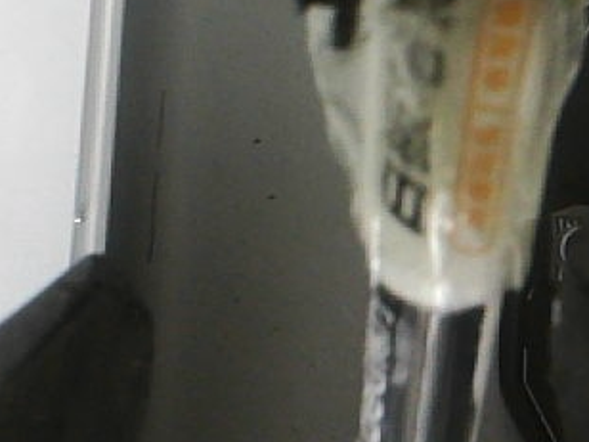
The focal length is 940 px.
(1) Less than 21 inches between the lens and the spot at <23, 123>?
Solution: yes
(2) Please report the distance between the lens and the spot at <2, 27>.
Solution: Somewhere near 15.0 inches.
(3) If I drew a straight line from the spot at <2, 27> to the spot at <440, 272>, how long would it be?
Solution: Just about 13.2 inches.
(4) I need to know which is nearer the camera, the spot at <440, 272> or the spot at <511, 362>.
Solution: Should be the spot at <440, 272>.
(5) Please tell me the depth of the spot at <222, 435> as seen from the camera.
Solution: It's 43.1 inches away.
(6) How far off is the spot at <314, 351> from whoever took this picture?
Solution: It's about 42.6 inches away.
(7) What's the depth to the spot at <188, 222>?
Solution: Somewhere near 43.5 inches.
